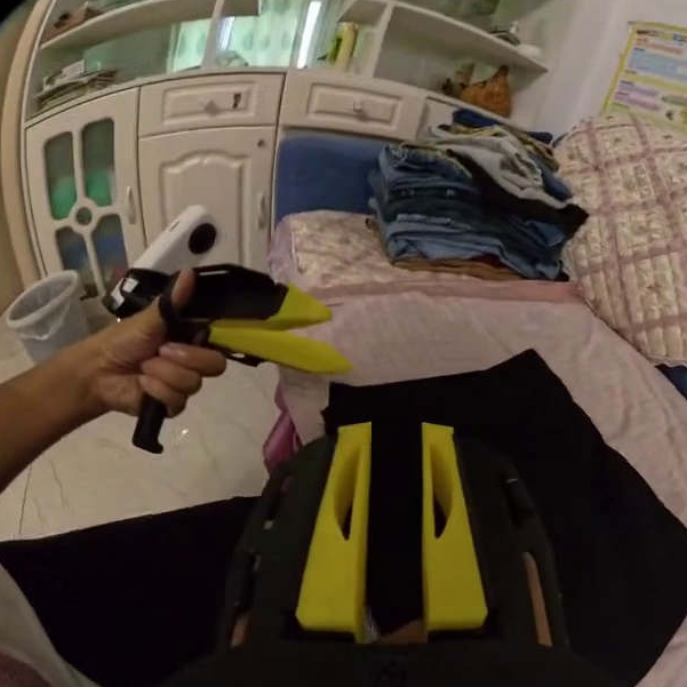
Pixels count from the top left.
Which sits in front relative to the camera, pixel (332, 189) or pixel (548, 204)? Pixel (548, 204).
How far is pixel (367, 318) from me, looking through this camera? About 90.0 centimetres.
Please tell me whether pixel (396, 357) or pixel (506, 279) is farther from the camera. Pixel (506, 279).
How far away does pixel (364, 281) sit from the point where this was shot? About 106.1 centimetres.
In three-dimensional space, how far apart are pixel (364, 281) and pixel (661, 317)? About 99.3 centimetres.
